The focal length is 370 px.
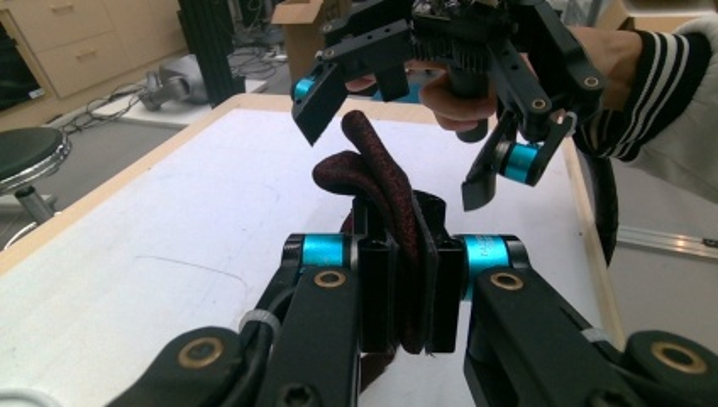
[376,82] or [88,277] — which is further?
[88,277]

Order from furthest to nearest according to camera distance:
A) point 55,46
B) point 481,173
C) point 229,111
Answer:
point 55,46
point 229,111
point 481,173

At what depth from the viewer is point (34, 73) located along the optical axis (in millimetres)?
2182

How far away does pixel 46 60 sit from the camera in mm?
2221

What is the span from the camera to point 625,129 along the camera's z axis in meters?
0.25

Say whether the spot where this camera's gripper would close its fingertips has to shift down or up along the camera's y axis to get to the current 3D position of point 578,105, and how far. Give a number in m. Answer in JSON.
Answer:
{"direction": "up", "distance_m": 0.049}

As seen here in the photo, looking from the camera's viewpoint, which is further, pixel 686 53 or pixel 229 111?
pixel 229 111

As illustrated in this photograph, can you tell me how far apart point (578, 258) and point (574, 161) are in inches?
6.53

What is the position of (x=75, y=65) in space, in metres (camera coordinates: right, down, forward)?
(-1.848, -0.899, 2.371)

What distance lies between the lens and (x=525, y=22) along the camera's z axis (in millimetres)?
174

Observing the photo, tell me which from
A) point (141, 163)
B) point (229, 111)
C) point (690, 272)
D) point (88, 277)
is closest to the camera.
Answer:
point (88, 277)

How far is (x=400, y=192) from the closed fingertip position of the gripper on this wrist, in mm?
28

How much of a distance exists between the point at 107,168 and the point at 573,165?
6.693 ft

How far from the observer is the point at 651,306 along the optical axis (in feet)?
3.53

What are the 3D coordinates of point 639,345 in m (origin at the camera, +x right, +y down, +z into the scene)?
(0.042, 0.021, 0.054)

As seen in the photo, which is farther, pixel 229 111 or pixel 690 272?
pixel 690 272

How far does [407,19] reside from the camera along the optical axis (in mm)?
203

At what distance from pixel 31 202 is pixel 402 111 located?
1128 mm

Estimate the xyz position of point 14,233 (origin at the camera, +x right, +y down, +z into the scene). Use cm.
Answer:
(-136.2, 11.7, 144.1)

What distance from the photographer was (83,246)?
14.29 inches

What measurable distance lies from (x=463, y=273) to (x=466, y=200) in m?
0.07

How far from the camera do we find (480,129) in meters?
0.25

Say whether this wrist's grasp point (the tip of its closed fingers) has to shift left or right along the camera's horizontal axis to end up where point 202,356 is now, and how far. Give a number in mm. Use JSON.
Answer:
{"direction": "left", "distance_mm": 33}

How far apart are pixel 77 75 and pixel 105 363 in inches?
112.93

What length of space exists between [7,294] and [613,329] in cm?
49.3

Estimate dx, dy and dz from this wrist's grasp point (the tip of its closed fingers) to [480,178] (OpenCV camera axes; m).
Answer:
(0.039, -0.017, 0.035)

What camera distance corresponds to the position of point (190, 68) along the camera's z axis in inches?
83.87
